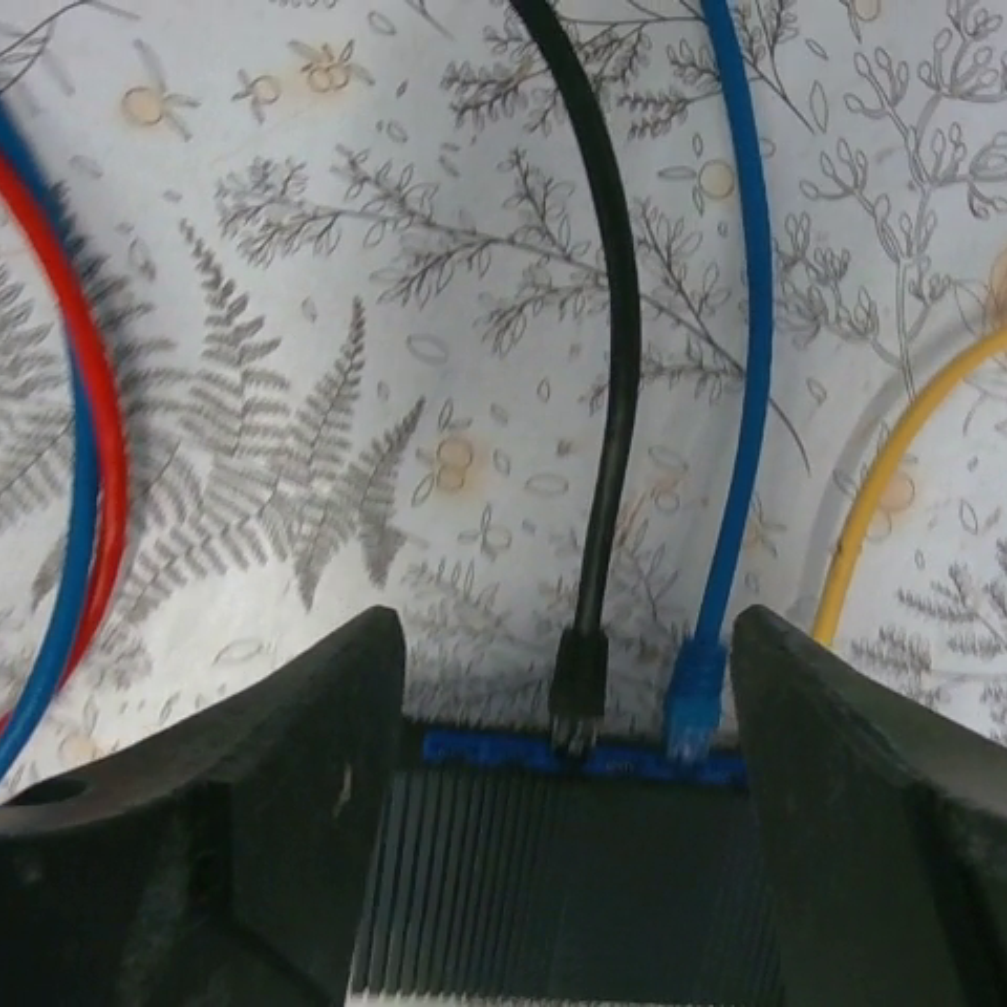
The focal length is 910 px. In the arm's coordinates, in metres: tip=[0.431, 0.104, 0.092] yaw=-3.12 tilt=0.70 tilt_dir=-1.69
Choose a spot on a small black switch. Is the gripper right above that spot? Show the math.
Small black switch: pixel (575, 884)
Going straight down, the gripper lands at: (530, 523)
Offset right in the image ≈ 0.008 m
Offset up in the image ≈ -0.087 m
Image right, in the arm's axes = (cos(yaw), sin(yaw)) = (cos(-3.12), sin(-3.12)) = (-1.000, -0.022)
Image up, in the arm's axes = (-sin(yaw), cos(yaw)) = (0.022, -1.000)
Move = offset right × image right + offset up × image up = 0.008 × (-1.000, -0.022) + (-0.087) × (0.022, -1.000) = (-0.010, 0.087) m
New position = tip + move = (0.431, 0.104) + (-0.010, 0.087) = (0.421, 0.191) m
Distance to move = √((-0.010)² + 0.087²) = 0.088 m
Lined up (within 0.02 m)? 0.088 ≥ 0.02, so no
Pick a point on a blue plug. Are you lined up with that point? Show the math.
Blue plug: pixel (695, 695)
Going straight down, the gripper lands at: (530, 523)
Offset right in the image ≈ 0.039 m
Offset up in the image ≈ -0.042 m
Image right, in the arm's axes = (cos(yaw), sin(yaw)) = (cos(-3.12), sin(-3.12)) = (-1.000, -0.022)
Image up, in the arm's axes = (-sin(yaw), cos(yaw)) = (0.022, -1.000)
Move = offset right × image right + offset up × image up = 0.039 × (-1.000, -0.022) + (-0.042) × (0.022, -1.000) = (-0.040, 0.041) m
New position = tip + move = (0.431, 0.104) + (-0.040, 0.041) = (0.391, 0.145) m
Distance to move = √((-0.040)² + 0.041²) = 0.057 m
Lined up (within 0.02 m)? 0.057 ≥ 0.02, so no
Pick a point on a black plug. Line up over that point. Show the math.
Black plug: pixel (575, 680)
Going straight down, the gripper lands at: (530, 523)
Offset right in the image ≈ 0.009 m
Offset up in the image ≈ -0.035 m
Image right, in the arm's axes = (cos(yaw), sin(yaw)) = (cos(-3.12), sin(-3.12)) = (-1.000, -0.022)
Image up, in the arm's axes = (-sin(yaw), cos(yaw)) = (0.022, -1.000)
Move = offset right × image right + offset up × image up = 0.009 × (-1.000, -0.022) + (-0.035) × (0.022, -1.000) = (-0.010, 0.035) m
New position = tip + move = (0.431, 0.104) + (-0.010, 0.035) = (0.421, 0.139) m
Distance to move = √((-0.010)² + 0.035²) = 0.036 m
Lined up before moving (within 0.02 m)? 0.036 ≥ 0.02, so no
